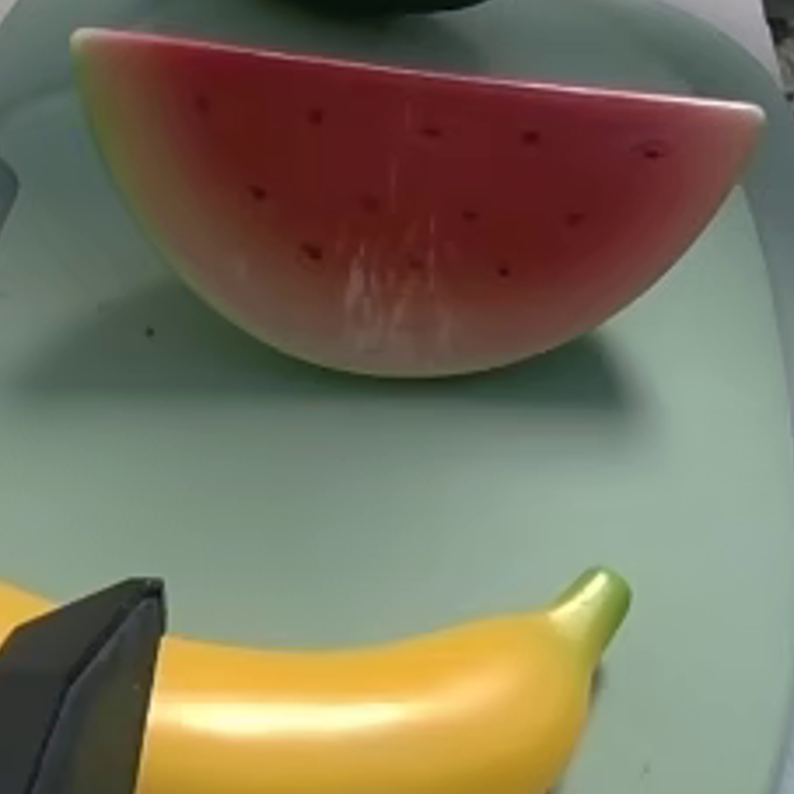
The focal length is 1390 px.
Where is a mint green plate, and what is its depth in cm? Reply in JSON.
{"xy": [40, 417], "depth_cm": 28.0}
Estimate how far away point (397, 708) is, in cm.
21.3
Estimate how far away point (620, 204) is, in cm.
27.0
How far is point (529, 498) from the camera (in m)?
0.284
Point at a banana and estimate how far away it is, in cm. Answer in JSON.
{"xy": [299, 767], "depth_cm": 20.5}
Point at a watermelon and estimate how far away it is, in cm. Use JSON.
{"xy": [407, 225], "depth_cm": 26.9}
